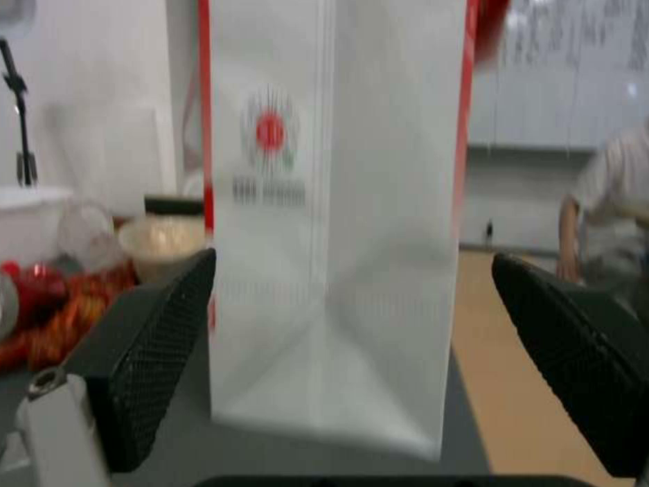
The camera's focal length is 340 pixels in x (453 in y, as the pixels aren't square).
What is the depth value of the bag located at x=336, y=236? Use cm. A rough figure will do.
25 cm
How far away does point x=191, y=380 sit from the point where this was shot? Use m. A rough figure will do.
0.32 m
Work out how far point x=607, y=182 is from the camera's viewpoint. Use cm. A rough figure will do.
150 cm
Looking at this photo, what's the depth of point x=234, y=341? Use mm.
272 mm
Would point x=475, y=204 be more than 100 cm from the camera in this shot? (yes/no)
yes
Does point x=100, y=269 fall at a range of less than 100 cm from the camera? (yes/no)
yes
